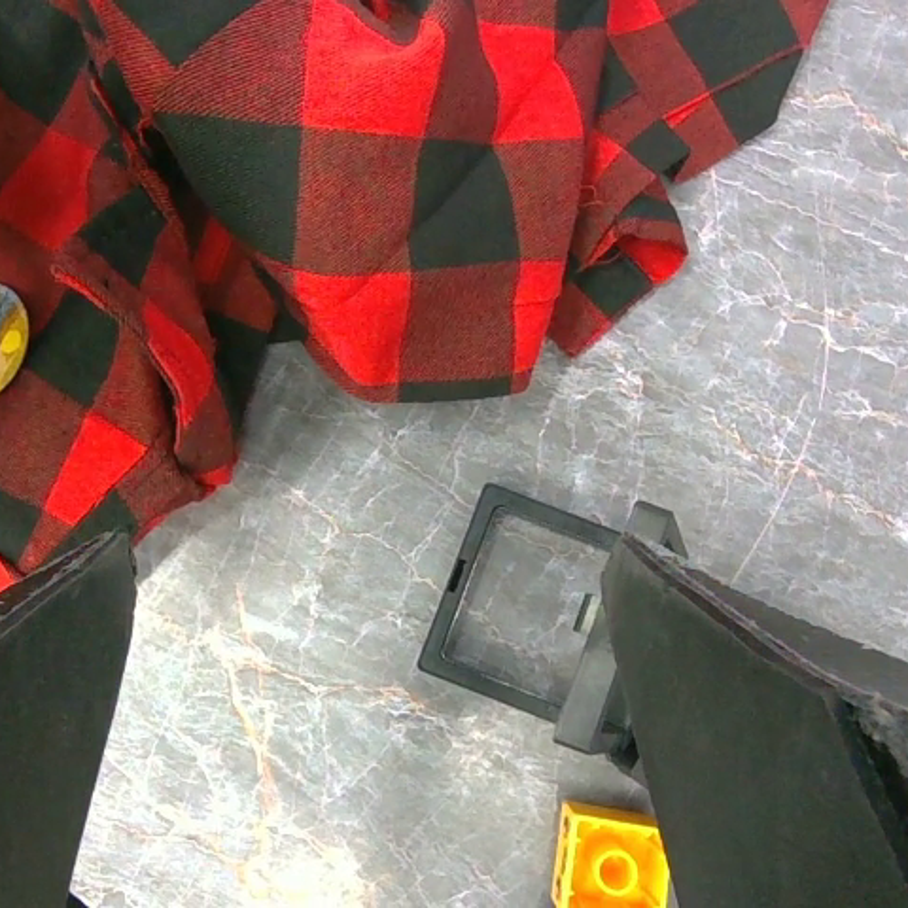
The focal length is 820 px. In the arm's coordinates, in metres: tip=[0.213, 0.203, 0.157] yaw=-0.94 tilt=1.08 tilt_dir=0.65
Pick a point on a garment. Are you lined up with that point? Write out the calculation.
Garment: at (343, 174)
Spot straight below the gripper: (387, 582)
Gap right in the image ≈ -0.009 m
Gap up in the image ≈ 0.102 m
Image right, in the arm's axes = (cos(yaw), sin(yaw)) = (cos(-0.94), sin(-0.94)) = (0.590, -0.808)
Image up, in the arm's axes = (-sin(yaw), cos(yaw)) = (0.808, 0.590)
Move = gap right × image right + gap up × image up = -0.009 × (0.590, -0.808) + 0.102 × (0.808, 0.590) = (0.077, 0.067) m
New position = tip + move = (0.213, 0.203) + (0.077, 0.067) = (0.290, 0.270) m
Distance to move = √(0.077² + 0.067²) = 0.102 m
Lined up (within 0.02 m)? 0.102 ≥ 0.02, so no
